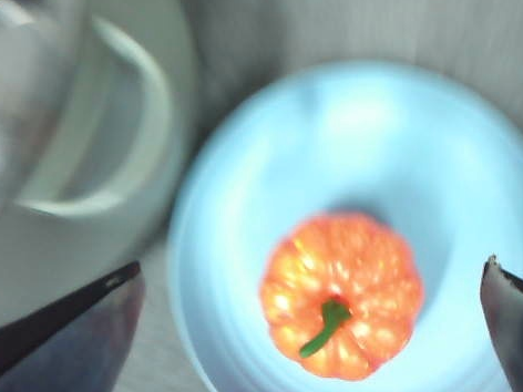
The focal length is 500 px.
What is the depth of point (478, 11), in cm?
29.2
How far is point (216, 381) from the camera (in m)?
0.259
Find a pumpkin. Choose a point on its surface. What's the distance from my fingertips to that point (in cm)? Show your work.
Where the fingertips would meet: pixel (313, 275), depth ~ 13.4 cm
Pumpkin: pixel (339, 291), depth ~ 22.3 cm
Ahead = object depth - fingertip depth = 22.3 - 13.4 = 8.9 cm
Right of the fingertips ~ 1.2 cm
Down from the fingertips ~ 2.5 cm
Distance = sqrt(ahead**2 + right**2 + down**2) = sqrt(8.9**2 + 1.2**2 + 2.5**2) = 9.3 cm
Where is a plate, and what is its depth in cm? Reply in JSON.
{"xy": [393, 136], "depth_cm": 28.3}
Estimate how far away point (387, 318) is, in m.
0.221
